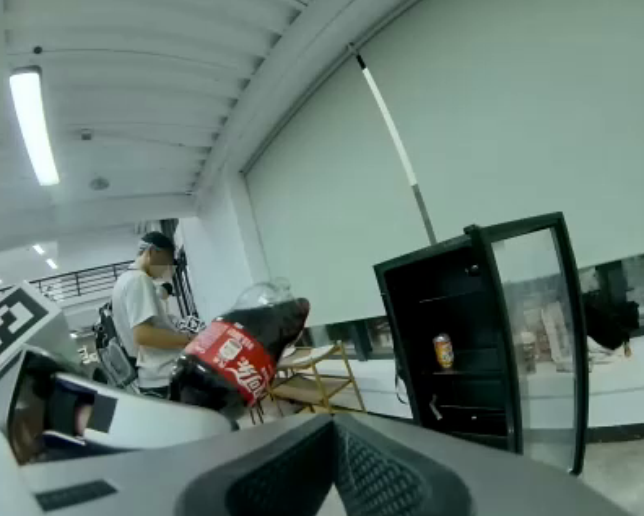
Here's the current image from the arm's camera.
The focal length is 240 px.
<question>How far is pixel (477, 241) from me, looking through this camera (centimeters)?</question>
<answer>55.1 cm</answer>
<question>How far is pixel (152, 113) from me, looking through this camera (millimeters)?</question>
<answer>1856 mm</answer>
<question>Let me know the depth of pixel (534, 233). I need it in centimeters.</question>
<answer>59.7 cm</answer>
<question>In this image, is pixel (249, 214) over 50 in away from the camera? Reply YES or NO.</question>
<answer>YES</answer>
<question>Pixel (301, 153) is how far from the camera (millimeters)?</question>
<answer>1990 mm</answer>
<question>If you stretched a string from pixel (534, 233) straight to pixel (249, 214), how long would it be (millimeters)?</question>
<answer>2514 mm</answer>
